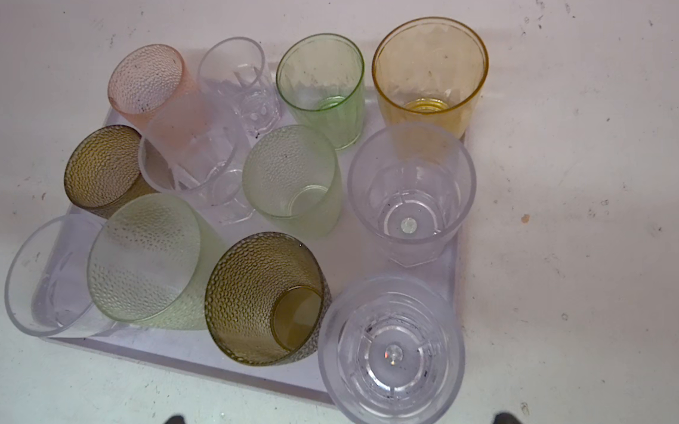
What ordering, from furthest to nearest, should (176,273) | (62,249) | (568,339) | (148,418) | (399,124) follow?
(62,249), (148,418), (568,339), (399,124), (176,273)

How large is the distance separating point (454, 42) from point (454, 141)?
8.9 cm

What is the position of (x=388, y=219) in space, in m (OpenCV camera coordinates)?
(0.041, 0.006, 0.350)

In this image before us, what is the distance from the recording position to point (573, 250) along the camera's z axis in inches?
12.68

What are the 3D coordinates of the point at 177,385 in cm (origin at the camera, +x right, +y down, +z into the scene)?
(-13.6, 13.6, 33.5)

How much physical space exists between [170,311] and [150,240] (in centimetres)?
4.7

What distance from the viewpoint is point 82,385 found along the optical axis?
349mm

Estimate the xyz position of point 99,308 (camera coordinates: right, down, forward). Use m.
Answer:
(-0.149, 0.055, 0.247)

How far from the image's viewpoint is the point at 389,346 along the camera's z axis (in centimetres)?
31.4

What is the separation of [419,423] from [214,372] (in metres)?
0.186

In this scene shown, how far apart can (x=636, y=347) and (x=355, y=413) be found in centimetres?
21.5

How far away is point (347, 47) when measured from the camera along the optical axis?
333 millimetres

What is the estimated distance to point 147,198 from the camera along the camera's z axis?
0.265 meters

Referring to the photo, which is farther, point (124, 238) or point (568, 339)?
point (568, 339)

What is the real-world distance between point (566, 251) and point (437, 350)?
0.132 metres

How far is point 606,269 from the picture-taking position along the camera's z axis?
0.313 metres

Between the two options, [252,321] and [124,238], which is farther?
[252,321]

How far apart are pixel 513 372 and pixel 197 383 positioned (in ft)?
0.817

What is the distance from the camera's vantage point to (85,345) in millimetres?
359

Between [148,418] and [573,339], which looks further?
[148,418]

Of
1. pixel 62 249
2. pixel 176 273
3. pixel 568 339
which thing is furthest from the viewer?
pixel 62 249

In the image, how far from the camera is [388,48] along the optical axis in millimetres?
313

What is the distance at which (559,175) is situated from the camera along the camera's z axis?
346 mm
